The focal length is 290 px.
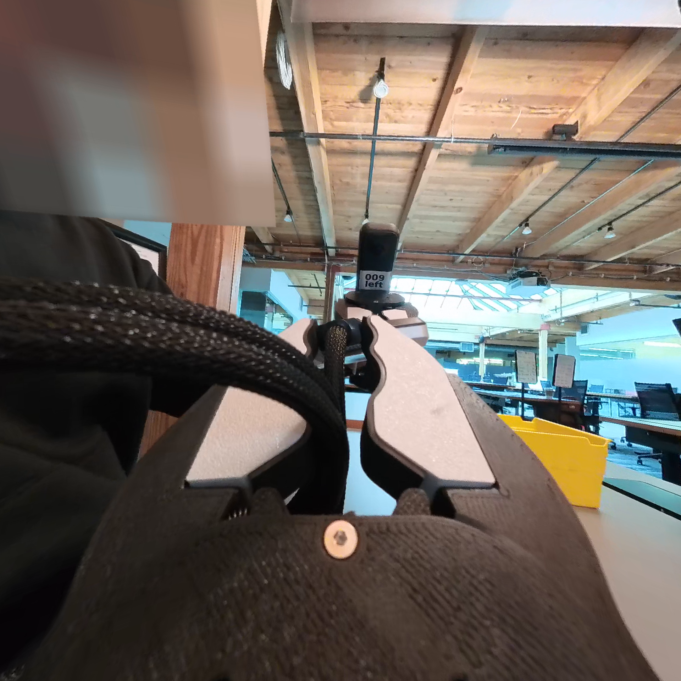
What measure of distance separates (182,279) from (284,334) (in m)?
0.918

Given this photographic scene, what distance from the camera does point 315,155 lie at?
306.1cm

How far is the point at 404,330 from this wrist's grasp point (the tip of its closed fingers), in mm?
141

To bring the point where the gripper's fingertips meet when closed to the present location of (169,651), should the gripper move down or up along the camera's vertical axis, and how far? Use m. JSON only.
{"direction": "down", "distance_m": 0.050}

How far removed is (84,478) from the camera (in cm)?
24.2

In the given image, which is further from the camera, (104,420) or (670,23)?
(670,23)

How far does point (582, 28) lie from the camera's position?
2046mm

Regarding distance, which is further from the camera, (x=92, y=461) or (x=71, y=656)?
(x=92, y=461)

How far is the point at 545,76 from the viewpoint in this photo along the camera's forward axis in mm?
2371

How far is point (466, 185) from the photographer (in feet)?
12.317

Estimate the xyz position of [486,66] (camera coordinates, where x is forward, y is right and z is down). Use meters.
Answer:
(2.328, 1.192, -2.236)

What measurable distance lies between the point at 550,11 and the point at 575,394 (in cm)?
360.2

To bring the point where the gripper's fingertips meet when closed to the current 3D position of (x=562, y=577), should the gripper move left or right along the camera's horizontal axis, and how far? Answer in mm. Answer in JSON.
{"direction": "right", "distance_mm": 37}

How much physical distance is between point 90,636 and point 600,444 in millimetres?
595

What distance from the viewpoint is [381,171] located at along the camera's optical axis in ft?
11.830

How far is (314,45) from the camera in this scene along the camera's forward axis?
2.272 metres

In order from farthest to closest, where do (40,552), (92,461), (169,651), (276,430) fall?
(92,461) → (40,552) → (276,430) → (169,651)

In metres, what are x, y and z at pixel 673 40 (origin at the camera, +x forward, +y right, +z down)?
(1.860, 2.167, -1.953)

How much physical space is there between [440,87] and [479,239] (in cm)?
248.0

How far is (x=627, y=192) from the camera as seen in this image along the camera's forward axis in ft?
11.140

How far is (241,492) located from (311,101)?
3.179m

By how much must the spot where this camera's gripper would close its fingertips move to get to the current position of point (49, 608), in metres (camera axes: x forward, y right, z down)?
(0.061, -0.209, 0.200)

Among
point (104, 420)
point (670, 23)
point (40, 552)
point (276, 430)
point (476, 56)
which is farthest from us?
point (476, 56)

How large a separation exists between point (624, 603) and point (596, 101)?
3662 mm

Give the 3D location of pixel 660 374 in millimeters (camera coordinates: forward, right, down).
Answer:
(4766, 5345, 571)

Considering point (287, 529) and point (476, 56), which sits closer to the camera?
point (287, 529)

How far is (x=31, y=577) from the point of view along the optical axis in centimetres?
18.8
